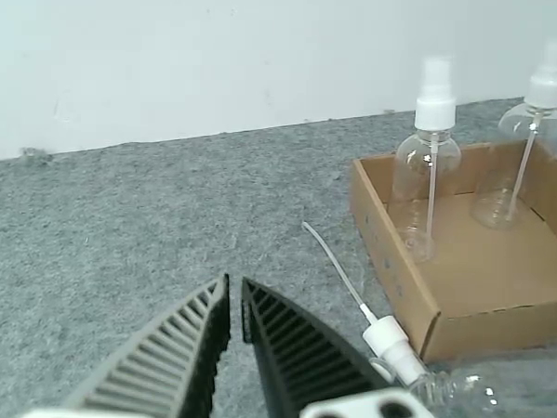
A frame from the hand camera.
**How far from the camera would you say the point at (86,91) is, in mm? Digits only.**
507

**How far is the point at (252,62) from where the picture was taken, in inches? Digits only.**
20.2

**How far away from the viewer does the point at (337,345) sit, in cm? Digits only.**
9.5

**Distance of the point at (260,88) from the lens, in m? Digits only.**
0.533

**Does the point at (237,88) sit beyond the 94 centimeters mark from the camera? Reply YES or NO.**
NO

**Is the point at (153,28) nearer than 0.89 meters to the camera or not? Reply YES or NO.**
YES

